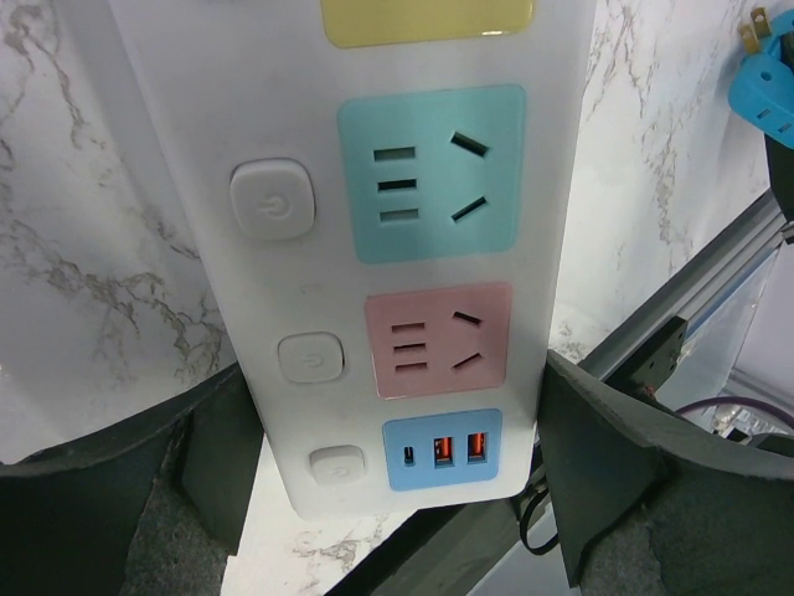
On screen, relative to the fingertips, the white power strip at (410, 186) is higher.
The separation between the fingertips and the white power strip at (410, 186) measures 67 millimeters.
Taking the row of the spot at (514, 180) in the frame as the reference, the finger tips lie below it.
